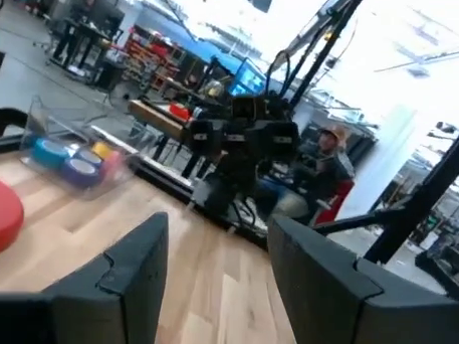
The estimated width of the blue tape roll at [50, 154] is 0.05 m.
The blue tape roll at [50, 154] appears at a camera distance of 0.56 m.
